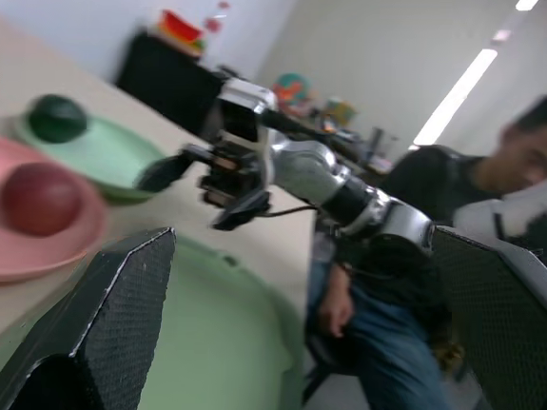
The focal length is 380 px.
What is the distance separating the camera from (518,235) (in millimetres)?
347

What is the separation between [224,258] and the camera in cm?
42.0

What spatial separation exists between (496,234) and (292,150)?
8.66 inches

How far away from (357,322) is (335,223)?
568 millimetres

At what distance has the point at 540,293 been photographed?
0.212ft

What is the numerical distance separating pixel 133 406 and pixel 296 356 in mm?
299

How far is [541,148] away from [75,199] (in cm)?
94.2

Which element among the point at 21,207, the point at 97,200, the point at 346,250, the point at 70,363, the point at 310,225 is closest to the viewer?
the point at 70,363

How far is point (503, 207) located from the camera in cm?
37.0

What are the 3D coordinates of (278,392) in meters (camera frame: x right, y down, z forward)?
(0.004, 0.150, 0.296)

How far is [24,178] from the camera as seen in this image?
0.285 m

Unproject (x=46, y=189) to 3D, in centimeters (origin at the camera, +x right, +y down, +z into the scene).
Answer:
(-18.2, -1.2, 29.5)

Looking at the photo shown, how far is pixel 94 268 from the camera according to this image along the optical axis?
7.0cm

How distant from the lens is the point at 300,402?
0.299 meters

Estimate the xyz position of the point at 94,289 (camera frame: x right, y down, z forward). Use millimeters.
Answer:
(-31, 15, 64)

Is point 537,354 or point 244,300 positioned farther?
point 244,300

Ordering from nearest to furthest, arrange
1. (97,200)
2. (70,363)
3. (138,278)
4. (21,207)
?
1. (70,363)
2. (138,278)
3. (21,207)
4. (97,200)

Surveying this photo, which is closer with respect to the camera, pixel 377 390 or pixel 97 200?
pixel 97 200

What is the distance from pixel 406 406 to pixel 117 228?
2.516ft

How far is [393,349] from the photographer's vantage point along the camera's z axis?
890 mm

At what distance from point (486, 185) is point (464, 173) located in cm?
5.7

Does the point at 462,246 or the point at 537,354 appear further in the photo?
the point at 462,246

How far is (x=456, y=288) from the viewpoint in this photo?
9.1 cm
